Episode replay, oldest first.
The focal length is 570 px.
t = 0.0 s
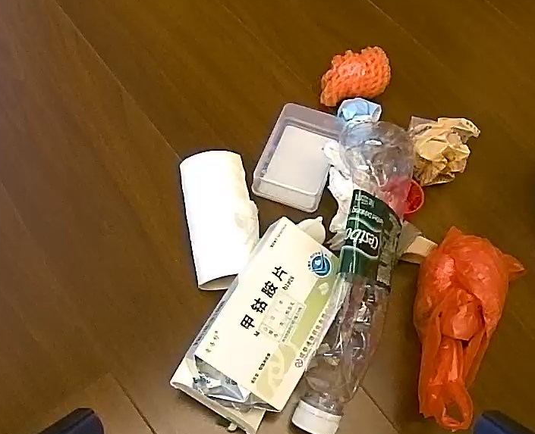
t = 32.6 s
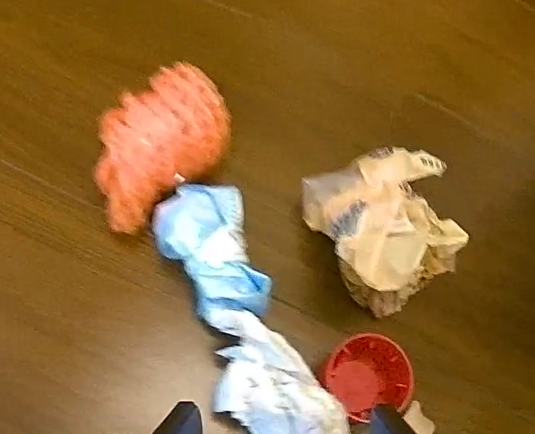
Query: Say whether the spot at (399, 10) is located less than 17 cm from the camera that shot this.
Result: Nope
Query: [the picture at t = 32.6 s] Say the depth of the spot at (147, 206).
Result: Somewhere near 24.5 cm.
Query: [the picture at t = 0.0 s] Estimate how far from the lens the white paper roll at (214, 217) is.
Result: Around 39.6 cm.
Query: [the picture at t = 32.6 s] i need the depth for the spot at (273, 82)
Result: Somewhere near 30.2 cm.
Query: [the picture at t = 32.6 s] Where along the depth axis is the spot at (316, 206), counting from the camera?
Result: I'd estimate 24.5 cm.
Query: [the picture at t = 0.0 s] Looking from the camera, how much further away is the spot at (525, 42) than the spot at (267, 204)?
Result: Just about 11.3 cm.
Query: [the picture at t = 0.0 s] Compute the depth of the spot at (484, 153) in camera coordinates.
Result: 46.8 cm, roughly.
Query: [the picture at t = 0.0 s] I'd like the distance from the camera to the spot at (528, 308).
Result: About 40.2 cm.
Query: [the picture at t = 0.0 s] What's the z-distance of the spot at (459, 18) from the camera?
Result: Approximately 55.1 cm.
